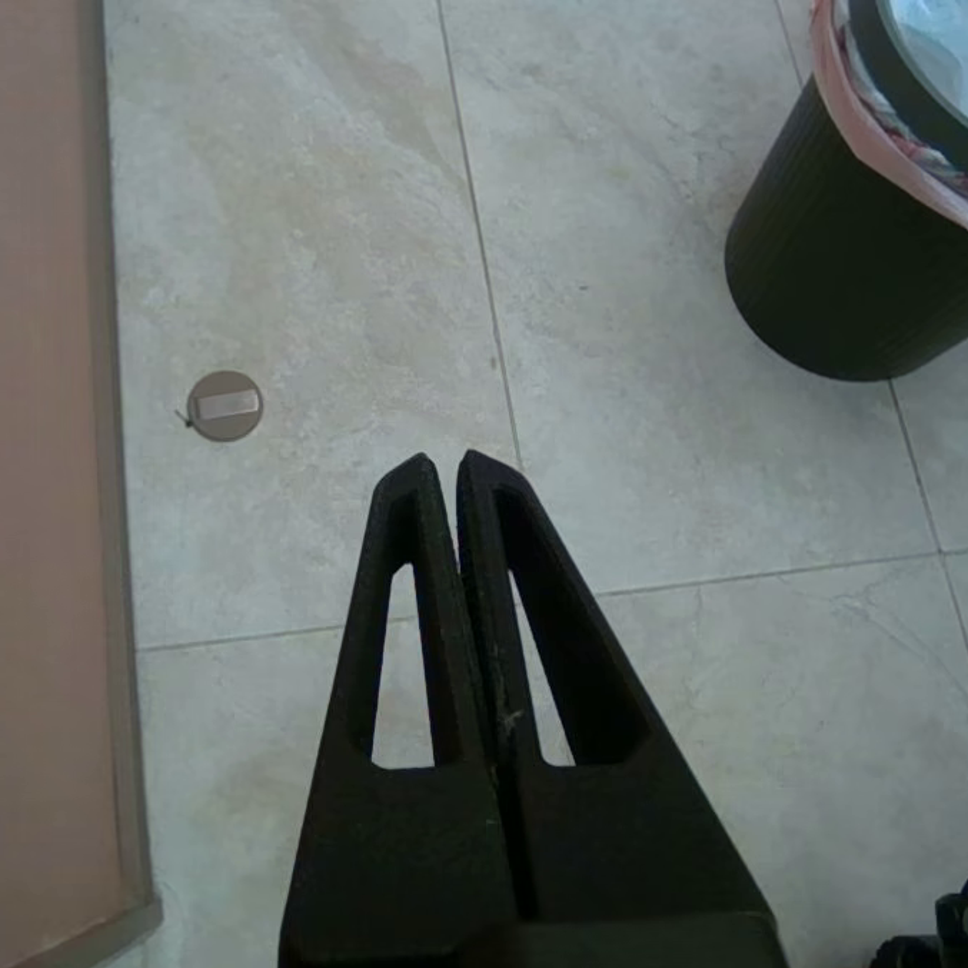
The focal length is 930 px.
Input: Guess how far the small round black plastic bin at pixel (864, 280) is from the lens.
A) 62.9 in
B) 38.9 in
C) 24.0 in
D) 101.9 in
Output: C) 24.0 in
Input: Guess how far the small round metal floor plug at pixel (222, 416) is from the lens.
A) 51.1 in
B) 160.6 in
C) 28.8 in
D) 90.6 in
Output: C) 28.8 in
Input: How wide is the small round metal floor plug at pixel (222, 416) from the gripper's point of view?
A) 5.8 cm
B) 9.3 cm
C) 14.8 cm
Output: A) 5.8 cm
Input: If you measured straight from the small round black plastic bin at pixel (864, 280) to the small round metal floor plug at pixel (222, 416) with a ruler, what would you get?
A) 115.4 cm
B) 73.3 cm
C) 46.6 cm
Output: C) 46.6 cm
